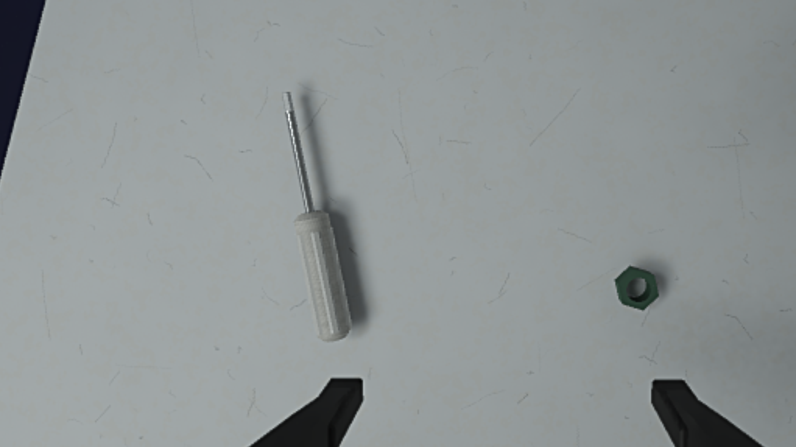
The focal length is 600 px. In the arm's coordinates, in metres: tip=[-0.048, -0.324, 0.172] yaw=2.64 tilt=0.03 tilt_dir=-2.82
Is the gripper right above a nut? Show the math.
Nut: pixel (641, 299)
Spot straight below the gripper: (499, 268)
Gap right in the image ≈ 0.073 m
Gap up in the image ≈ -0.015 m
Image right, in the arm's axes = (cos(yaw), sin(yaw)) = (cos(2.64), sin(2.64)) = (-0.877, 0.481)
Image up, in the arm's axes = (-sin(yaw), cos(yaw)) = (-0.481, -0.877)
Move = gap right * image right + gap up * image up = 0.073 * (-0.877, 0.481) + (-0.015) * (-0.481, -0.877) = (-0.057, 0.048) m
Target = tip + move = (-0.048, -0.324) + (-0.057, 0.048) = (-0.105, -0.276) m
Distance to move = sqrt((-0.057)^2 + 0.048^2) = 0.075 m
Lined up (within 0.02 m)? 0.075 >= 0.02, so no
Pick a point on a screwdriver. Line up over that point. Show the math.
Screwdriver: pixel (318, 253)
Spot straight below the gripper: (499, 268)
Gap right in the image ≈ -0.092 m
Gap up in the image ≈ 0.012 m
Image right, in the arm's axes = (cos(yaw), sin(yaw)) = (cos(2.64), sin(2.64)) = (-0.877, 0.481)
Image up, in the arm's axes = (-sin(yaw), cos(yaw)) = (-0.481, -0.877)
Move = gap right * image right + gap up * image up = -0.092 * (-0.877, 0.481) + 0.012 * (-0.481, -0.877) = (0.075, -0.055) m
Target = tip + move = (-0.048, -0.324) + (0.075, -0.055) = (0.027, -0.379) m
Distance to move = sqrt(0.075^2 + (-0.055)^2) = 0.093 m
Lined up before the move (within 0.02 m)? 0.093 >= 0.02, so no
